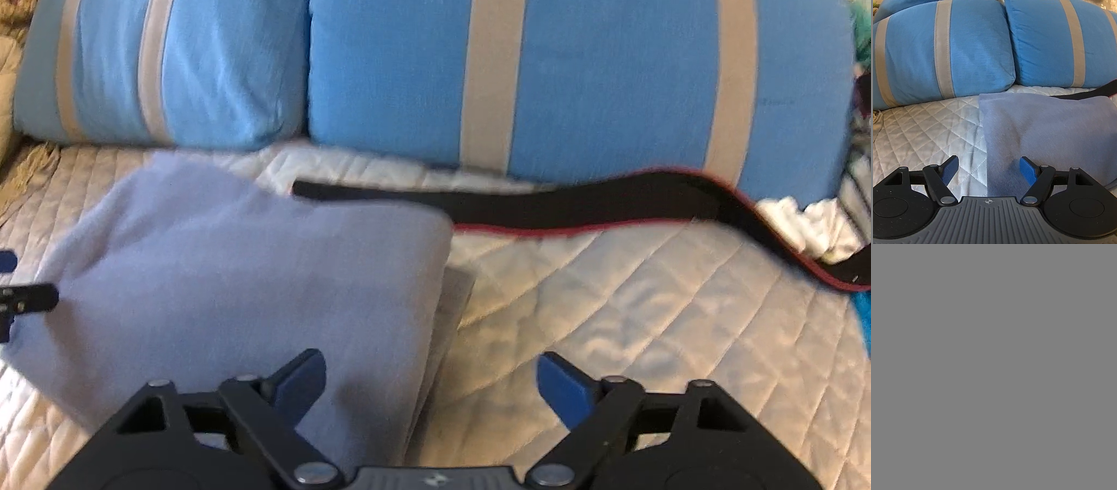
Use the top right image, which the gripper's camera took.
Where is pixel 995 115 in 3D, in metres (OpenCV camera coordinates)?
(0.001, -0.009, 0.223)

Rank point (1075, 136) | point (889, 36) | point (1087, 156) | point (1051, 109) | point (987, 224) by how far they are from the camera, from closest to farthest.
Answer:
point (987, 224) < point (1087, 156) < point (1075, 136) < point (1051, 109) < point (889, 36)

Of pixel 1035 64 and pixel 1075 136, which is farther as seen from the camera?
pixel 1035 64

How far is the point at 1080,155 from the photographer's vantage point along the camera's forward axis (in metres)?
0.166

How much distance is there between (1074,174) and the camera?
0.261 ft

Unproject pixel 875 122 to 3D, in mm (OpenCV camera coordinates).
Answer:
(-379, -3, 327)

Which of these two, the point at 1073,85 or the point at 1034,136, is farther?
the point at 1073,85

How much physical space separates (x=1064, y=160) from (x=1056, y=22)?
14.75 inches

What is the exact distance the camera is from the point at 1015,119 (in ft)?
0.720

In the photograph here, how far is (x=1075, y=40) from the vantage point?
0.310 metres

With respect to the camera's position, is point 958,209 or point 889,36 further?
point 889,36

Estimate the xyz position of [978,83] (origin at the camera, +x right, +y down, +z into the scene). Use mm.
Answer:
(-44, -104, 363)

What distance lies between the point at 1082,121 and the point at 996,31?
1.004 ft

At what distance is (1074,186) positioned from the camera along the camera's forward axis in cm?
6.7

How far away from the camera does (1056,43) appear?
1.058 ft

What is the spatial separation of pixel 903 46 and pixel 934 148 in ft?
0.988

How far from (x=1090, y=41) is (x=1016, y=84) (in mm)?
293

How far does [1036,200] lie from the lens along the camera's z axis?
6.0 centimetres

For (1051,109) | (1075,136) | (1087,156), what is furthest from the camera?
(1051,109)

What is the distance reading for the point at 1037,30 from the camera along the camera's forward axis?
31.5cm

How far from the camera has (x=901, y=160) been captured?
0.230 metres

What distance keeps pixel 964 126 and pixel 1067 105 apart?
0.214 metres

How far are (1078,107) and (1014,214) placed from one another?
24.3 centimetres
